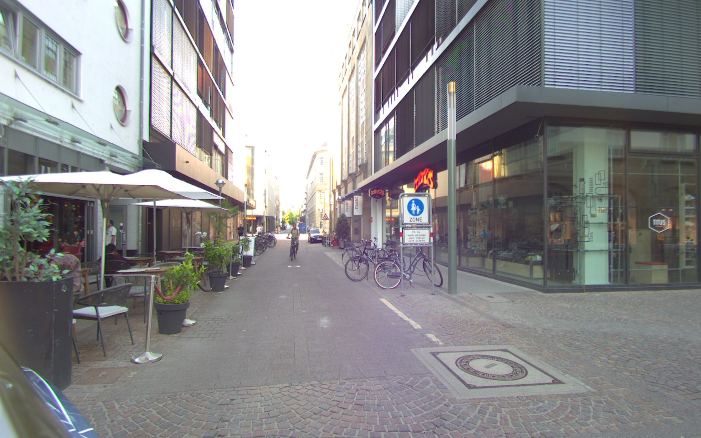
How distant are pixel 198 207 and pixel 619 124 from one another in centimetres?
1107

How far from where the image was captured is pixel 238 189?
38.4m

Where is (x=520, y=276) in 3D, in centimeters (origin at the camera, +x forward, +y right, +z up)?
(898, 433, -142)

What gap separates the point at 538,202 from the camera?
75.8ft

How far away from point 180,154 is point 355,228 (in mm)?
18864

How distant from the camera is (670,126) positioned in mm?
8461

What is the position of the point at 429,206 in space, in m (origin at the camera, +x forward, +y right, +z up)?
(7.89, 1.84, 0.23)

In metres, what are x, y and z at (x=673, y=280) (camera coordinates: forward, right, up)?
(8.63, 7.78, -1.43)

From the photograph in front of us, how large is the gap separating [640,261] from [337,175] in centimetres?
3761

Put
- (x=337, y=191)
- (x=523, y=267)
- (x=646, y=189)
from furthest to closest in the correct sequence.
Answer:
1. (x=337, y=191)
2. (x=646, y=189)
3. (x=523, y=267)

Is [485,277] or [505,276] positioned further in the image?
[485,277]

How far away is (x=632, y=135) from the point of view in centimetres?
831

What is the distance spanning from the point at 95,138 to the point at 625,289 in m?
14.3

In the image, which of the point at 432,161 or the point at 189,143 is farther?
the point at 189,143

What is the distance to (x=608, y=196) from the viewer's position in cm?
861

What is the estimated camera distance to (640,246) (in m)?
9.86

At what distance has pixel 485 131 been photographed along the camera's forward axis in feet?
31.0

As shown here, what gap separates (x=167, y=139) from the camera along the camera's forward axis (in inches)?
648

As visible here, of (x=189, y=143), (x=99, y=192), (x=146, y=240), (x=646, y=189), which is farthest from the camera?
(x=189, y=143)

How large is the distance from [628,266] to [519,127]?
4.17 metres

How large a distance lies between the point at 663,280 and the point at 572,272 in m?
2.32

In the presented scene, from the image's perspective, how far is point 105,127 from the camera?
11.2 m

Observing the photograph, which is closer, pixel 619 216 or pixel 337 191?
pixel 619 216
